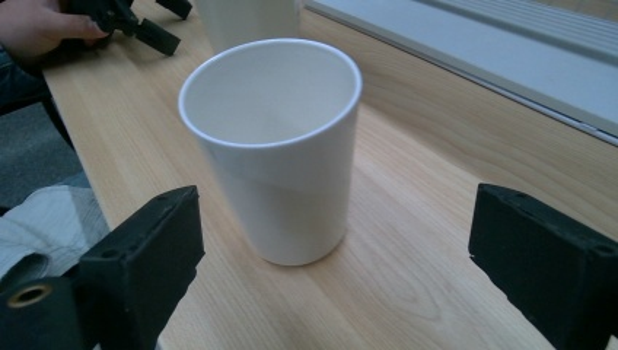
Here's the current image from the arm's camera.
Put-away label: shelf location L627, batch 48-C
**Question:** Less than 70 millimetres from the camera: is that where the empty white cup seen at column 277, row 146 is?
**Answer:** no

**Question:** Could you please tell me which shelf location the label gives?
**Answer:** Shelf location L627

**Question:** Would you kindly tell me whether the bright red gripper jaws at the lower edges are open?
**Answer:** They're open, but black, not red.

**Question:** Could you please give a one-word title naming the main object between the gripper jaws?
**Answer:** Cup

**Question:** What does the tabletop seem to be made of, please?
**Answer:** Wood or wood-effect laminate

